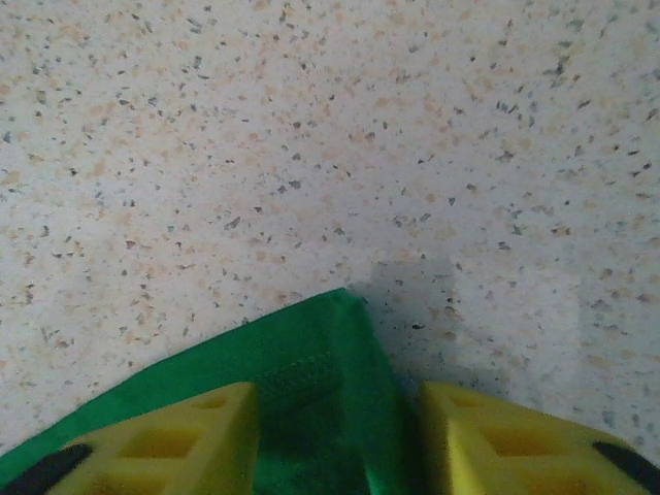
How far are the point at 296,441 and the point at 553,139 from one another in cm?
10.0

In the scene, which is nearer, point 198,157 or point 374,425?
point 374,425

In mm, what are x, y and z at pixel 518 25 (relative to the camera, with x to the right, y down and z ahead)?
(50, -61, 108)

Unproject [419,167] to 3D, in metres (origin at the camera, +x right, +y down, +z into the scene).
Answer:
(0.023, -0.022, 0.107)

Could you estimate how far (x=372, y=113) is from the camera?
0.111 meters

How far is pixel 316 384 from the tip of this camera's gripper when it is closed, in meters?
0.008

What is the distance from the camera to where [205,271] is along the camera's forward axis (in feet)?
0.370

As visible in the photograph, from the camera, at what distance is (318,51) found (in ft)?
0.381

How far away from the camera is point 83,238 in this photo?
0.120 metres

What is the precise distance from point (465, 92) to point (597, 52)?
3.5 centimetres

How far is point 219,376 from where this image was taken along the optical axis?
10.4cm

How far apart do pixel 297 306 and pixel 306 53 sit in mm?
73

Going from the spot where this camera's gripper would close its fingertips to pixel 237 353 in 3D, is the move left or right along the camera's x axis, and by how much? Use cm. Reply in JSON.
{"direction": "left", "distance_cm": 2.6}

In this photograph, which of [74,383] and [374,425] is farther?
[74,383]

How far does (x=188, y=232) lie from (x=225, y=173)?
0.78 inches

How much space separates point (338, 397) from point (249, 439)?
0.024m

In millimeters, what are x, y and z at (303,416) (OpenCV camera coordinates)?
(-7, 40, 99)

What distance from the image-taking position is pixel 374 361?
0.093m

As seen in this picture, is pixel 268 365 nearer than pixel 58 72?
Yes

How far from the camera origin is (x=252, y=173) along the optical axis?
114 millimetres

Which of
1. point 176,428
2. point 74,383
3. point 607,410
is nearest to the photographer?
point 176,428

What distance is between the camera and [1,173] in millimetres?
128

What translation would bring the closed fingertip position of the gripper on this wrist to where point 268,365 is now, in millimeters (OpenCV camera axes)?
(-17, -6, 9)

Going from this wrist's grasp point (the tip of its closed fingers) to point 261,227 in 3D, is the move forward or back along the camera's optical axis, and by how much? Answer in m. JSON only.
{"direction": "forward", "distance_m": 0.019}

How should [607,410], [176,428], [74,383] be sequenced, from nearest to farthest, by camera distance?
[176,428], [607,410], [74,383]

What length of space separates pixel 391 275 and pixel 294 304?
1.04 inches

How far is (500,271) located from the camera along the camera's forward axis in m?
0.101
